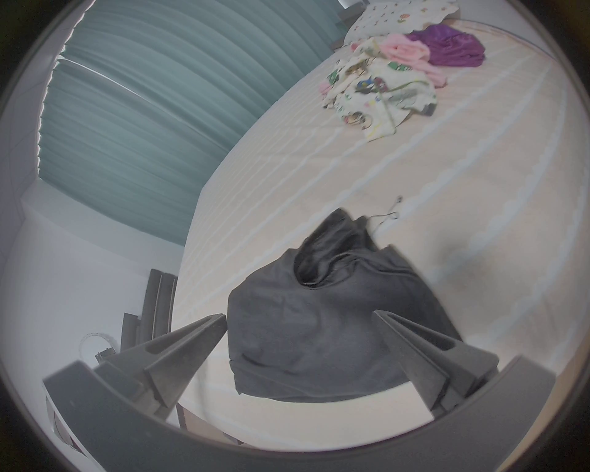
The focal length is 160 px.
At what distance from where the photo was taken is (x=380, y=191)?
0.620ft

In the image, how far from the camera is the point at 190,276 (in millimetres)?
580

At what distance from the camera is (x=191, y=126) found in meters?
1.080

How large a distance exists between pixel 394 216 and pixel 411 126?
16.3 centimetres

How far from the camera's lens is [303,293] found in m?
0.185

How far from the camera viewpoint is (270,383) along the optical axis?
0.170 metres

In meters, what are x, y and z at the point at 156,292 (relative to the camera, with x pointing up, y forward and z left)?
(-0.698, 1.544, 1.729)

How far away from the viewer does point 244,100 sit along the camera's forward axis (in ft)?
3.478

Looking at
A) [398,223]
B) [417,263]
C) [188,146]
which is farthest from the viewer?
[188,146]

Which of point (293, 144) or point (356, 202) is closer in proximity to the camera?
point (356, 202)

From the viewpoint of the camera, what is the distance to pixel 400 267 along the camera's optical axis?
0.129 m

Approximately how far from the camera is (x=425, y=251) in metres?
0.132

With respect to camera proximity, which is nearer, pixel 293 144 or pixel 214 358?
pixel 214 358

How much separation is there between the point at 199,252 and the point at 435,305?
2.300ft

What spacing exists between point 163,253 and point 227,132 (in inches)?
71.05

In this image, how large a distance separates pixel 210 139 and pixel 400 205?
5.382ft

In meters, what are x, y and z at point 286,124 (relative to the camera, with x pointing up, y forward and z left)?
(0.409, 0.508, 0.028)

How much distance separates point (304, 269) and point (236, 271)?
21.4 cm

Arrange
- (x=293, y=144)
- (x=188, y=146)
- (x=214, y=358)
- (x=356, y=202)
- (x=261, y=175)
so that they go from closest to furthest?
(x=356, y=202), (x=214, y=358), (x=293, y=144), (x=261, y=175), (x=188, y=146)

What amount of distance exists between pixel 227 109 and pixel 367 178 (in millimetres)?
1496

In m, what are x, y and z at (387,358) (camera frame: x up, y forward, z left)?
(-0.109, 0.109, -0.084)

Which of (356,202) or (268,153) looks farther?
(268,153)

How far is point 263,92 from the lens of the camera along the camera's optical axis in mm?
1052
